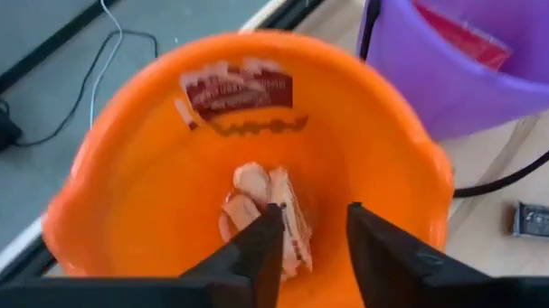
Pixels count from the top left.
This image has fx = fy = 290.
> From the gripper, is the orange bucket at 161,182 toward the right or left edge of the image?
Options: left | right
left
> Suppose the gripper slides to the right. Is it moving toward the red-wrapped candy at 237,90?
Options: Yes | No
No
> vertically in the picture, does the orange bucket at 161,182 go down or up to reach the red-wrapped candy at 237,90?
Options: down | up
up
